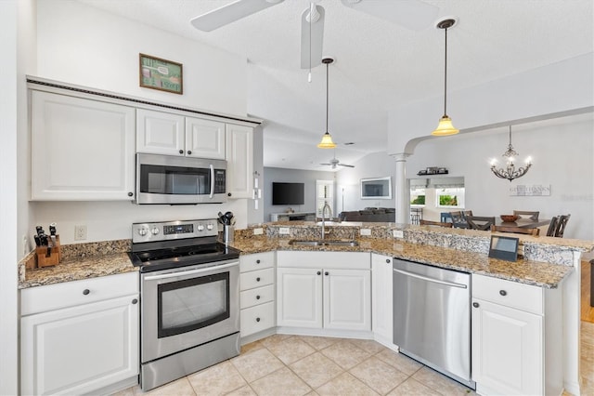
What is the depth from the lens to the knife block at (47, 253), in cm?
188.0
